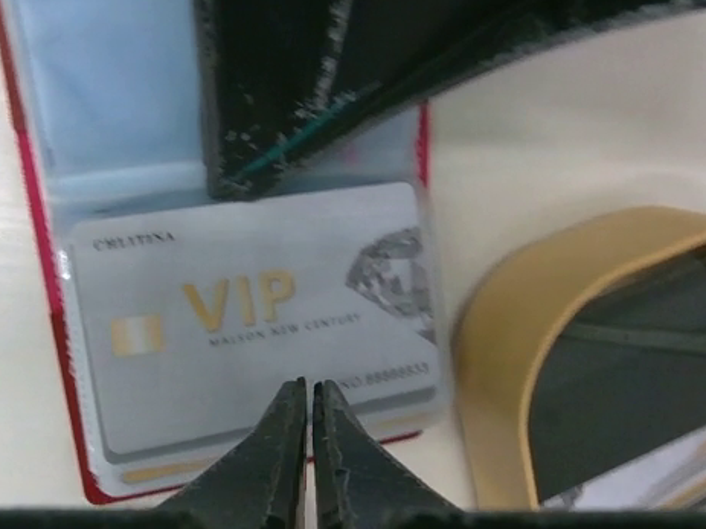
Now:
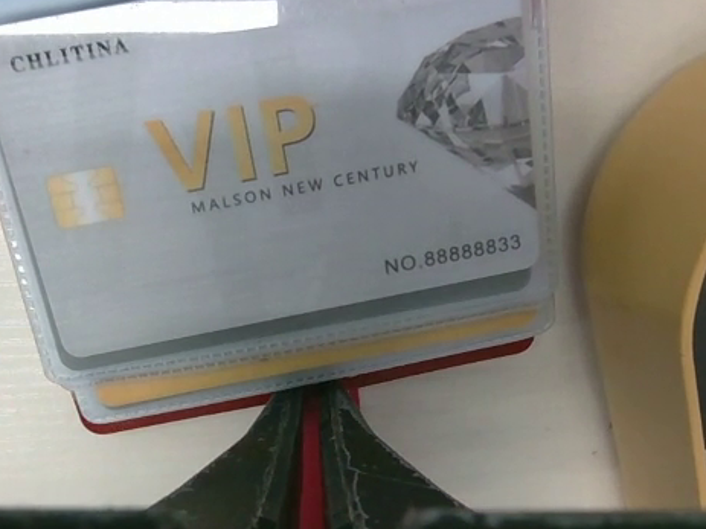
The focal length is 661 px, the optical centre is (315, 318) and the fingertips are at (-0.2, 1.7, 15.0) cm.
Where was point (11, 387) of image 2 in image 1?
[30, 471]
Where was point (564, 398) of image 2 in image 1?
[445, 472]
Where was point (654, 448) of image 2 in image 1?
[506, 504]
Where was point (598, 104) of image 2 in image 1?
[463, 276]
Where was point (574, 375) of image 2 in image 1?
[451, 457]
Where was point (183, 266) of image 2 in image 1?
[200, 384]
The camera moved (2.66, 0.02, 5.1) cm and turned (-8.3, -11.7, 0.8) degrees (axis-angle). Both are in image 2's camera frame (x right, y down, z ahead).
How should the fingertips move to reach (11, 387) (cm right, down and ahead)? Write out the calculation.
Same point in image 1: (30, 471)
Lens distortion: small
With the camera's turn undone = (30, 471) rotated by (8.3, 11.7, -0.8) degrees = (185, 369)
Disparity in x = 185 - 11 = 174 px
Pixels from centre = 185 - 315 = -130 px
Depth = (focal length * move right - pixels from centre * move ahead) / disparity = (661 * 2.66 - (-130) * 5.1) / 174 = (1758.26 - (-663)) / 174 = 2421.26 / 174 = 13.9 cm
Right of the camera = (x - centre x) * depth / focal length = (11 - 315) * 13.9 / 661 = -6.4 cm
Down from the camera = (y - centre y) * depth / focal length = (387 - 318) * 13.9 / 661 = 1.5 cm
Offset = (right, down, depth) - fingertips = (-6.4, 1.5, 13.9) - (-0.2, 1.7, 15.0) = (-6.2, -0.2, -1.1) cm
Between the fingers? no
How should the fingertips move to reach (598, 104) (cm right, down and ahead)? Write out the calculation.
Same point in image 1: (463, 276)
Lens distortion: small
With the camera's turn undone = (463, 276) rotated by (8.3, 11.7, -0.8) degrees = (618, 168)
Disparity in y = 168 - 104 = 64 px
Pixels from centre = 168 - 318 = -150 px
Depth = (focal length * move down - pixels from centre * move ahead) / disparity = (661 * 0.02 - (-150) * 5.1) / 64 = (13.22 - (-765)) / 64 = 778.22 / 64 = 12.2 cm
Right of the camera = (x - centre x) * depth / focal length = (598 - 315) * 12.2 / 661 = 5.2 cm
Down from the camera = (y - centre y) * depth / focal length = (104 - 318) * 12.2 / 661 = -3.9 cm
Offset = (right, down, depth) - fingertips = (5.2, -3.9, 12.2) - (-0.2, 1.7, 15.0) = (5.4, -5.6, -2.8) cm
Between the fingers? no
